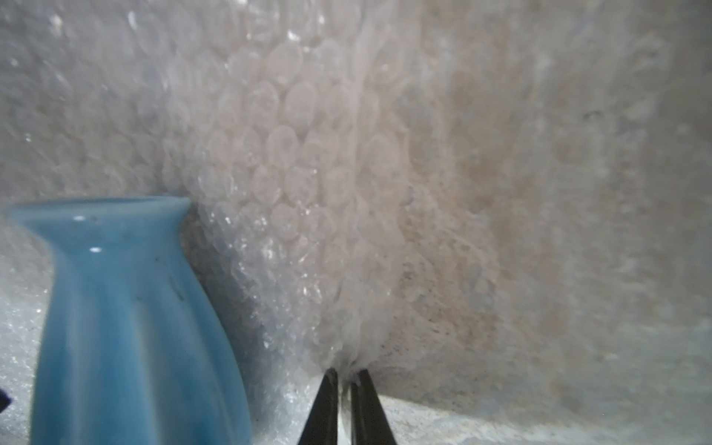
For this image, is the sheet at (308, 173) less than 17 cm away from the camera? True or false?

true

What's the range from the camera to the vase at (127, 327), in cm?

approximately 7.8 cm

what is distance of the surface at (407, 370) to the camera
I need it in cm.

approximately 9.1 cm

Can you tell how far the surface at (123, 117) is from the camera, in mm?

approximately 83 mm

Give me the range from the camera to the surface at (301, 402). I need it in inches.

approximately 4.3 in

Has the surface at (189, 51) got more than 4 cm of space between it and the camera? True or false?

true

